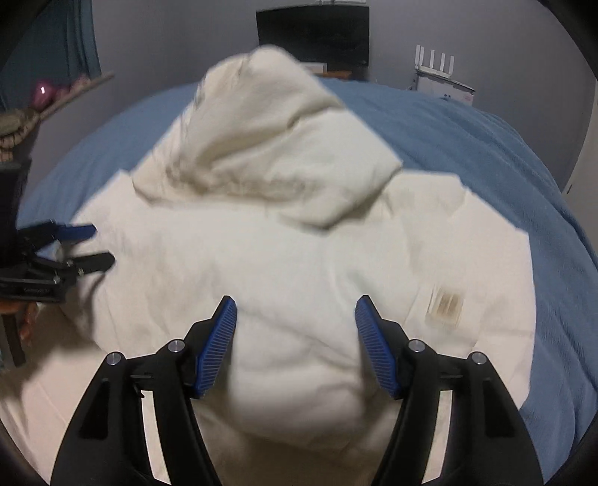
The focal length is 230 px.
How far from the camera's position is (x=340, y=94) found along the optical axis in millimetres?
515

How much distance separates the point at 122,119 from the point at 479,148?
1.154 m

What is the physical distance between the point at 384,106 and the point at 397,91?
23.0 cm

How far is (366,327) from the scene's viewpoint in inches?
4.16

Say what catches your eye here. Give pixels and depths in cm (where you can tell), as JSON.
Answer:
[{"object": "white router", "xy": [434, 72], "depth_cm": 94.1}, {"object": "dark screen", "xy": [314, 33]}, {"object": "small tan label", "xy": [444, 305], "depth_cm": 13.4}, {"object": "blue cover", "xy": [486, 157], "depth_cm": 29.9}]

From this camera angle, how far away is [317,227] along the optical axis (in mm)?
196

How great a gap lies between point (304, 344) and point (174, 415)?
3.39 inches

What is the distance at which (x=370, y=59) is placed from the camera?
1075mm

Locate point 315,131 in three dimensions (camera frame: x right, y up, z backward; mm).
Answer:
(18, 114, -215)

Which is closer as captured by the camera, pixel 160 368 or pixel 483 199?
pixel 160 368

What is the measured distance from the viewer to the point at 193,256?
0.163m

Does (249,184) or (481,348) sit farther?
(249,184)

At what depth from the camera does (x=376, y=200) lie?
219 mm

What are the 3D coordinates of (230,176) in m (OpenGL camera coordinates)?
(-0.065, 0.066, -0.211)

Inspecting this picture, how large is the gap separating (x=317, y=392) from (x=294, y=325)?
0.041 meters

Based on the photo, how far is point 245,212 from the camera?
0.657ft

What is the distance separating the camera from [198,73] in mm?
1524

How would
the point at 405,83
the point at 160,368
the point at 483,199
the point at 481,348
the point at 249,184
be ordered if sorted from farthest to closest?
1. the point at 405,83
2. the point at 483,199
3. the point at 249,184
4. the point at 481,348
5. the point at 160,368
